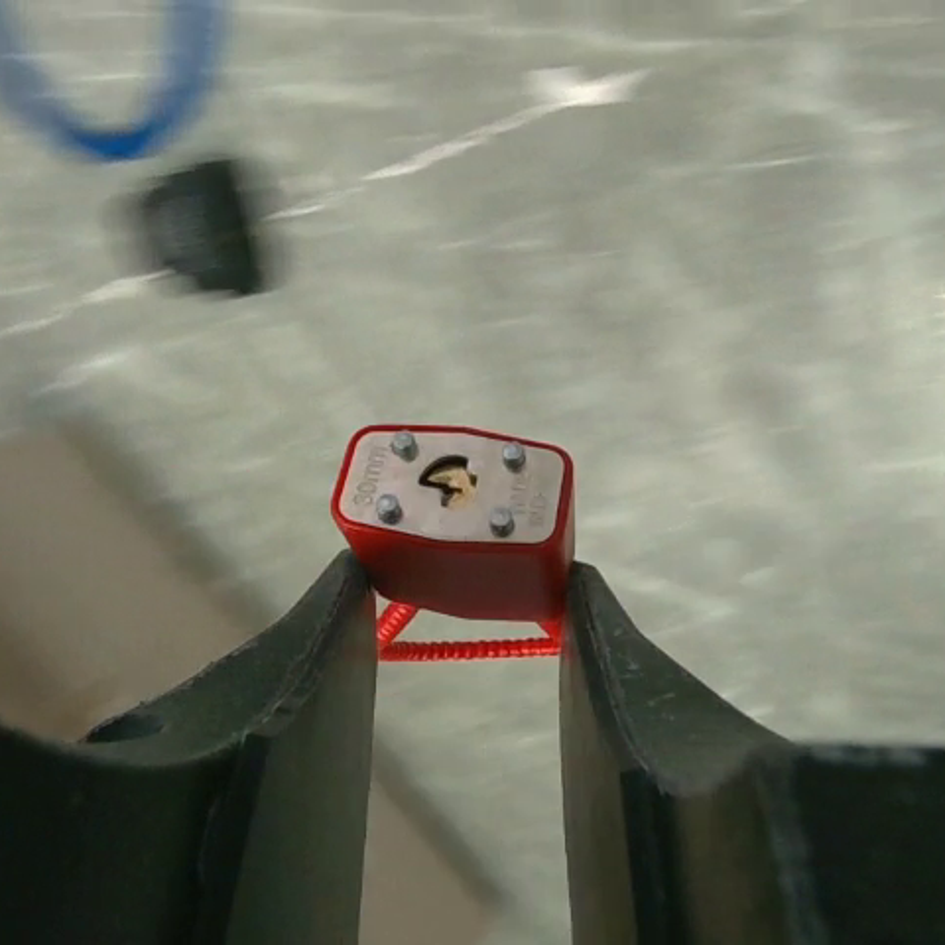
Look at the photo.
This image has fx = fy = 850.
Q1. open gripper how much for the red lock located at x=451, y=497? [centimetres]
A1. 3

